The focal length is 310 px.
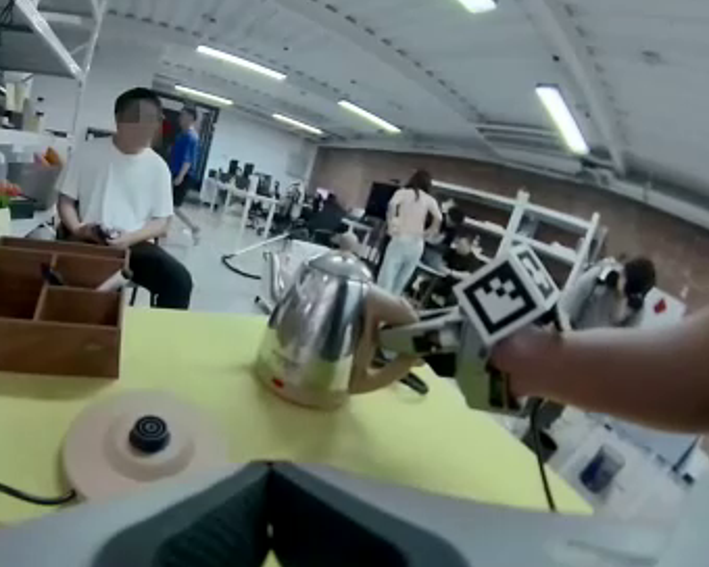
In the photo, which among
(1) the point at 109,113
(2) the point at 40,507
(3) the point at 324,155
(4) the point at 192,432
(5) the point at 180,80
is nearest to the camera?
(2) the point at 40,507

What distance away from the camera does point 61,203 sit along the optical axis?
1.041m

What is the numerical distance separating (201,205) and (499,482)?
5779mm

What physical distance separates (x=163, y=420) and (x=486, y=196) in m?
5.020

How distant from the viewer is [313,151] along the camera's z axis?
546.2 centimetres

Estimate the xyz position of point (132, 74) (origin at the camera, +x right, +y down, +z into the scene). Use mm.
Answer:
(-3331, -3589, 3796)

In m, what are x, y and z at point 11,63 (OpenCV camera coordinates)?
(-1.696, -1.289, 0.857)

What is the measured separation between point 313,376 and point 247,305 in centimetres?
233.6

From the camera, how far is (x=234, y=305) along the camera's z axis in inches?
97.46

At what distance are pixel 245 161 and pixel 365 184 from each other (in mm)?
2248

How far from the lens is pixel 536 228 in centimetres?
433.5

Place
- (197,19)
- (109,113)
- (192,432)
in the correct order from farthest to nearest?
(109,113)
(197,19)
(192,432)

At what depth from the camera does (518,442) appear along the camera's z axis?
0.532m

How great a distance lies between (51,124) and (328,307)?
550.9cm

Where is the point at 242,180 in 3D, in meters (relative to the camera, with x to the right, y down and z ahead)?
(-1.734, -1.722, 4.798)

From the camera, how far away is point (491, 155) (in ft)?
15.928

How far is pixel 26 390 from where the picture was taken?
20.1 cm

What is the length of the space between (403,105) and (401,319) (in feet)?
17.320

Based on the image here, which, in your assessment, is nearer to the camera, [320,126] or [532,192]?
[532,192]

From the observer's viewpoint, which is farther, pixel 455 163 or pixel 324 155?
pixel 324 155

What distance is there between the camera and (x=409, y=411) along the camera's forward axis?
0.496 meters

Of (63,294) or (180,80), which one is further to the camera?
(180,80)

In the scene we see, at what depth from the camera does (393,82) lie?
4.070 metres
